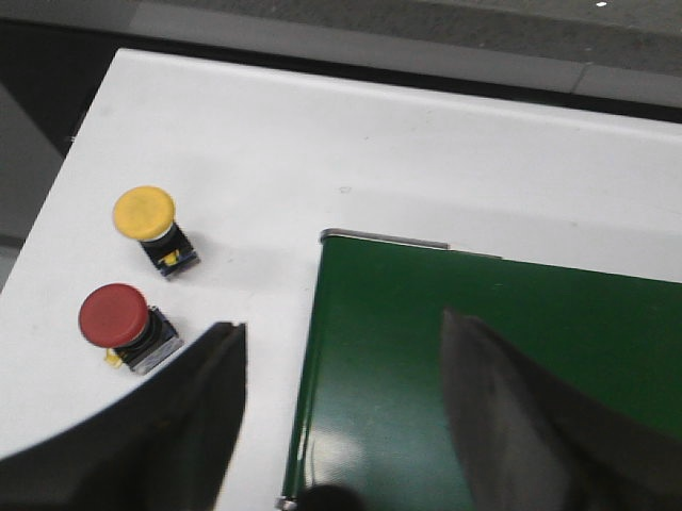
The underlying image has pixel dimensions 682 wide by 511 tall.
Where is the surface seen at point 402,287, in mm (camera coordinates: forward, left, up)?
(314, -36, -34)

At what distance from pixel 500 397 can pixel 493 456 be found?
1.0cm

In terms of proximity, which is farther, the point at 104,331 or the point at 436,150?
the point at 436,150

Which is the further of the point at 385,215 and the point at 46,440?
the point at 385,215

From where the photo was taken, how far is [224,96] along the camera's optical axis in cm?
46.3

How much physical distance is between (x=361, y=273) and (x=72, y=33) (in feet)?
1.255

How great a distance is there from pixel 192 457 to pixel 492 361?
0.179 ft

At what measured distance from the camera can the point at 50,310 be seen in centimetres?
37.4

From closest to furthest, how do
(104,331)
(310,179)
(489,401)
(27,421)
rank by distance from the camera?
(489,401) < (104,331) < (27,421) < (310,179)

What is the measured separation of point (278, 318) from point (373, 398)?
111 millimetres

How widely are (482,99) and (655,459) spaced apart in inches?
17.07

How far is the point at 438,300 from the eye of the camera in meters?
0.311

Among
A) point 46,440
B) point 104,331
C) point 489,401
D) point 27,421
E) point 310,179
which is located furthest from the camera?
point 310,179

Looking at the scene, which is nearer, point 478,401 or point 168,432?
point 168,432

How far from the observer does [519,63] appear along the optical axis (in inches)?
17.01

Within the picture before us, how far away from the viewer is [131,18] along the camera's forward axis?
1.524 ft

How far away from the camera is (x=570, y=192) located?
42.2 cm

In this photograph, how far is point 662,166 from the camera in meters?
0.434

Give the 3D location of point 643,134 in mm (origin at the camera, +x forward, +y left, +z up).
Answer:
(448, -256, 83)

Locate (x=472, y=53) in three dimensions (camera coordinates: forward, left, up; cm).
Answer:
(43.1, -10.7, 14.6)

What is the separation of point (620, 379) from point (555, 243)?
131 millimetres

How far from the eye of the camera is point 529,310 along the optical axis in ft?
1.015

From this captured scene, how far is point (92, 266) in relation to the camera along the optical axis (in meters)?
0.390
